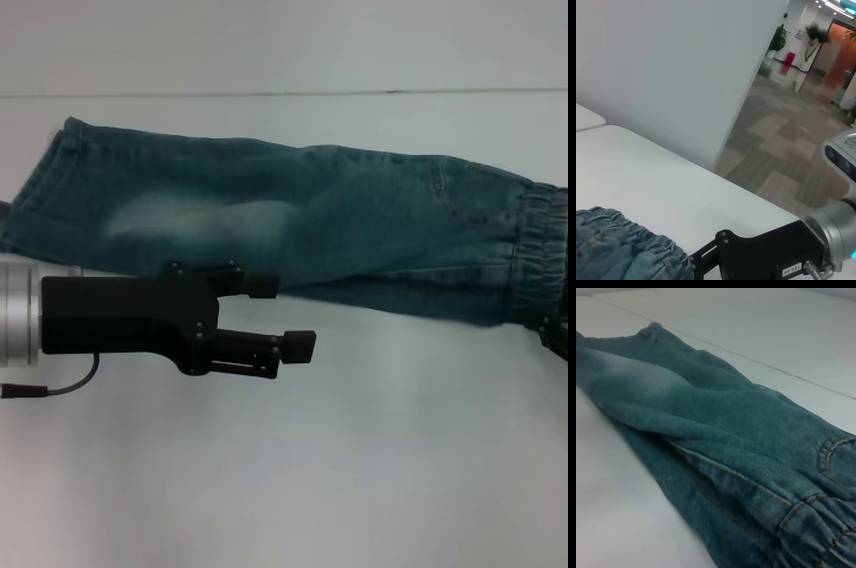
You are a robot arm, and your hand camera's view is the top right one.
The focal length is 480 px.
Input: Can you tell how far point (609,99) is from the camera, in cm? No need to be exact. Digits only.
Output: 89
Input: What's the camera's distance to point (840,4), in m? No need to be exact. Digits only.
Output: 4.94
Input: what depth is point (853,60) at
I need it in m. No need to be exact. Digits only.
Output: 4.92
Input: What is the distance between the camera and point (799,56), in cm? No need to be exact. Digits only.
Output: 505
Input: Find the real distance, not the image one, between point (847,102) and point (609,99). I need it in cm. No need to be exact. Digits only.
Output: 433
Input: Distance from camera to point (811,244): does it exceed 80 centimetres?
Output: no
